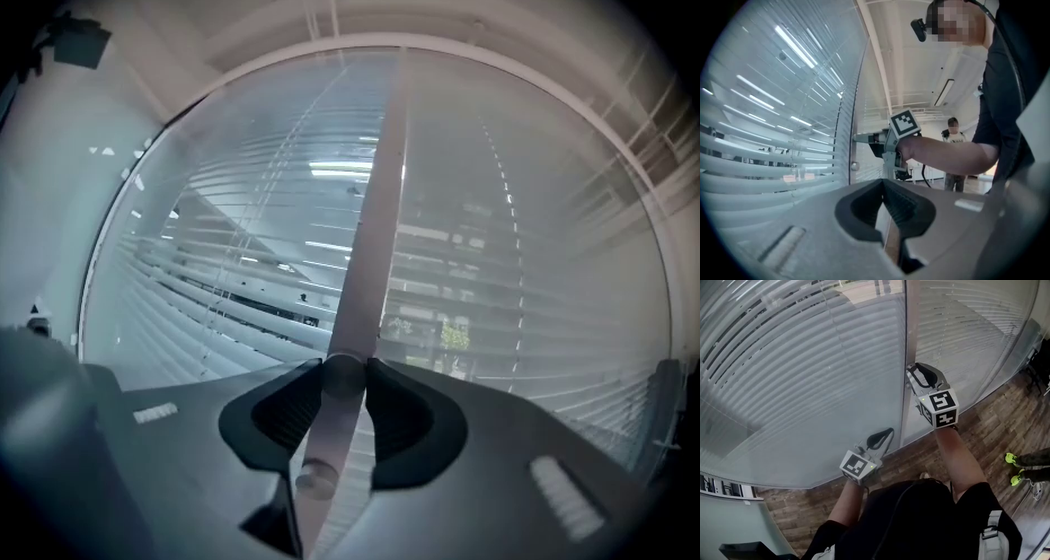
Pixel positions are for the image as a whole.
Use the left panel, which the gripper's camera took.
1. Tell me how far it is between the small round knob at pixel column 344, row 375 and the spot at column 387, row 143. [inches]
8
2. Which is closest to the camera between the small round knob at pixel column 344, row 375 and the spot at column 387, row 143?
small round knob at pixel column 344, row 375
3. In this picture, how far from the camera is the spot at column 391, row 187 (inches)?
5
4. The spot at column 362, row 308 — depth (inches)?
4
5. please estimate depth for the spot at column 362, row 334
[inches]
4
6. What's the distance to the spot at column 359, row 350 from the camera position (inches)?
4
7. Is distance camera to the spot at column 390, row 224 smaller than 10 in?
Yep
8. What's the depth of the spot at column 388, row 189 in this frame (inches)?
5
